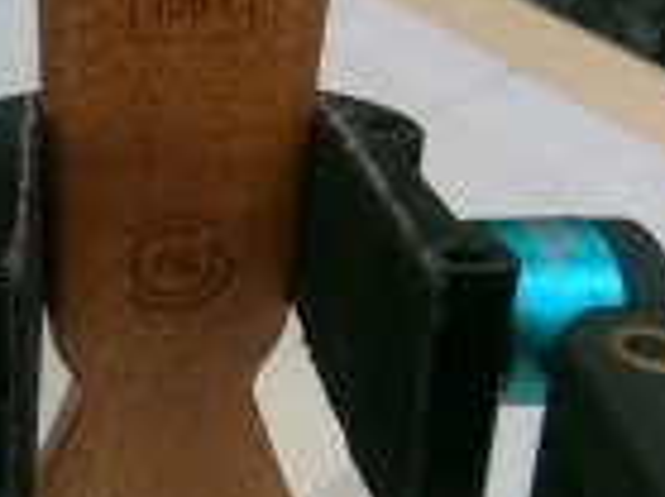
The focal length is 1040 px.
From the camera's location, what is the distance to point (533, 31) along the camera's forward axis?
556 millimetres

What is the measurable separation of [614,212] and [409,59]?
12.7 cm

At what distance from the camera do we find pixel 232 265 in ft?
0.318

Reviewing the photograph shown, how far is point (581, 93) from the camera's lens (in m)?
0.515

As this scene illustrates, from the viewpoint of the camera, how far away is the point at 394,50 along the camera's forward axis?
20.67 inches

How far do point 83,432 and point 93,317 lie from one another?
11 mm

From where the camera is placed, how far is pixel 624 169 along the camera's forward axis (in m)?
0.471

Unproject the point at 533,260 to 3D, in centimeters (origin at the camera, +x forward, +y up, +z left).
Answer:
(8.3, -0.1, -1.4)

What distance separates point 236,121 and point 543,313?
0.029 m

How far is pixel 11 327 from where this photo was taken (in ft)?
0.228

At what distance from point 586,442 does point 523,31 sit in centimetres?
50.7

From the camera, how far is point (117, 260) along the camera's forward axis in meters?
0.094

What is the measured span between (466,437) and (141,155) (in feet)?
0.113

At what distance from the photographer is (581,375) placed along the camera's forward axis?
0.070 meters

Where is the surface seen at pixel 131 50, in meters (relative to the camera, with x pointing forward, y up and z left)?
(0.085, 0.017, 0.017)

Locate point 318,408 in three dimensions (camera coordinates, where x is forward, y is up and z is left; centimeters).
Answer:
(33.0, -4.8, 0.6)

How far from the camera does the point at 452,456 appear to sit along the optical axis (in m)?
0.081
